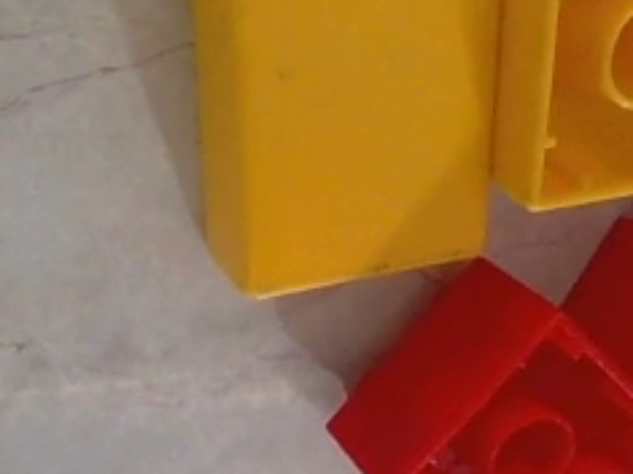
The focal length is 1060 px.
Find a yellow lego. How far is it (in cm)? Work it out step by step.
Position in the image: (340, 44)
Edges: (201, 93), (492, 78)
Span in pixels = sqrt((492 - 201)^2 + (93 - 78)^2) = 291 px
Actual span: about 3.3 cm
Distance = focal length * actual span / span in pixels = 1060 * 3.3 / 291 = 12.0 cm
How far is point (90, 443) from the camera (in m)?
0.144
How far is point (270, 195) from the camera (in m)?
0.118
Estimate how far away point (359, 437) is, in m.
0.142
